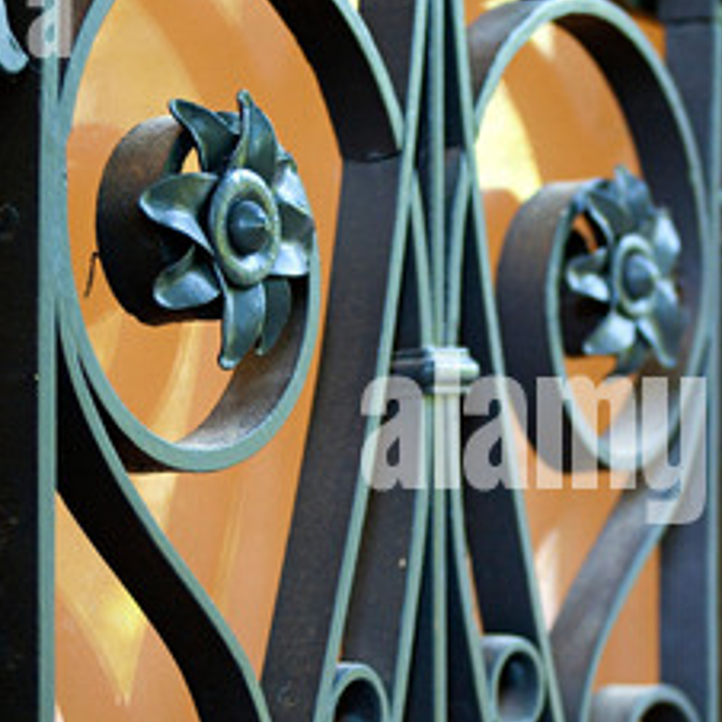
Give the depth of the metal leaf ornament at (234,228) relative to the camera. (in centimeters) 82 cm, roughly.
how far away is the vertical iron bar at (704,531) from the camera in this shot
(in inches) That's 40 in.
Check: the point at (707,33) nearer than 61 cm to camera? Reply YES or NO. NO
